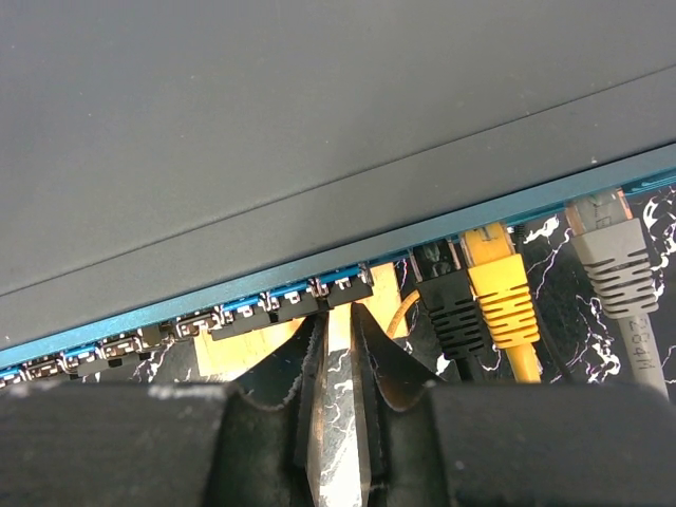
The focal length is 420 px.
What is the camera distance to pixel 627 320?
4.41 inches

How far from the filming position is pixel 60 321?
0.12 m

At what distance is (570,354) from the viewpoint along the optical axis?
1.259 feet

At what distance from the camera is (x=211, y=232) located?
0.362 feet

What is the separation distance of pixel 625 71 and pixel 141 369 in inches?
19.68

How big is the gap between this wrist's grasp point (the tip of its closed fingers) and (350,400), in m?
0.29

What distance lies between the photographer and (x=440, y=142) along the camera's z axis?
3.93 inches

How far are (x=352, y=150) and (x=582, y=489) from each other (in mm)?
88

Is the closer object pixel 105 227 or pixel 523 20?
pixel 523 20

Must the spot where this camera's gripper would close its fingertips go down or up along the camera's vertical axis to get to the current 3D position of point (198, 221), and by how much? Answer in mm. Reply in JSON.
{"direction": "up", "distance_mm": 29}

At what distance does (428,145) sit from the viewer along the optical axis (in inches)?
3.96

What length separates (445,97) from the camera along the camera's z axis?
100mm

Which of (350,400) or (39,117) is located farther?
(350,400)

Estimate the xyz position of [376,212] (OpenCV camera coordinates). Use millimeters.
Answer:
(8, -11, 101)

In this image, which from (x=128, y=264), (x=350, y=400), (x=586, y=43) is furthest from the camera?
(x=350, y=400)

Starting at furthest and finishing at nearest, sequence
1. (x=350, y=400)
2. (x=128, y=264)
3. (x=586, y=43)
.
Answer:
(x=350, y=400)
(x=128, y=264)
(x=586, y=43)

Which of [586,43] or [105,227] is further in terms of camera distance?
[105,227]

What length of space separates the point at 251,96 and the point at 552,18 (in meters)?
0.08

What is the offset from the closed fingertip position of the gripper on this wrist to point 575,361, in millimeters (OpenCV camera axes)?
(219, 77, 233)

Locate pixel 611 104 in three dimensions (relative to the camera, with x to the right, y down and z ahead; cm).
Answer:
(6.0, -3.5, 9.2)

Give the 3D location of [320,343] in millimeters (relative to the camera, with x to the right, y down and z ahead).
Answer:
(-6, 24, 115)

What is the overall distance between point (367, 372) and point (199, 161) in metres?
0.07

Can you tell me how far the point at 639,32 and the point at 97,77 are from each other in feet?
0.47

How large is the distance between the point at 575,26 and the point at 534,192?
0.04m

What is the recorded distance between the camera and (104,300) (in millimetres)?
116

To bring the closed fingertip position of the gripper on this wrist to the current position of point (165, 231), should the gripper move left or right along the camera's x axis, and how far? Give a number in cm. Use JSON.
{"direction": "left", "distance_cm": 4.7}

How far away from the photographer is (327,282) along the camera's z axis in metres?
0.11
